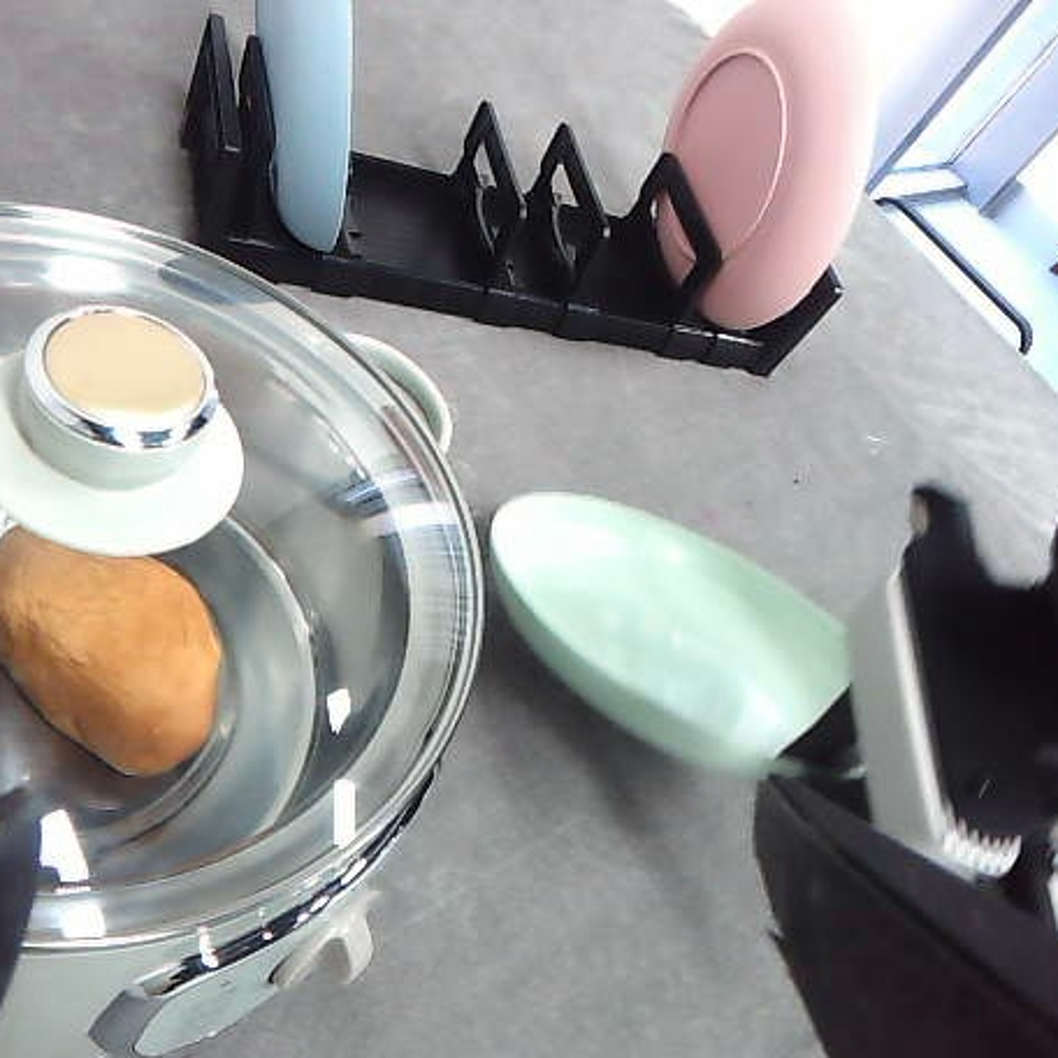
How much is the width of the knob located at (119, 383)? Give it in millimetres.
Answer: about 62 mm
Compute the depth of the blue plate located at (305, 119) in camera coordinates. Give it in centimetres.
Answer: about 48.2 cm
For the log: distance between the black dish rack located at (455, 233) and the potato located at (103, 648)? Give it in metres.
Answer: about 0.455 m
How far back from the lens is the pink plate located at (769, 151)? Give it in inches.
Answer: about 24.3 in
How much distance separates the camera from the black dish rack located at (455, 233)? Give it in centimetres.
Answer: about 69.0 cm
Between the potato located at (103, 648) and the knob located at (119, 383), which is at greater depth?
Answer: the potato
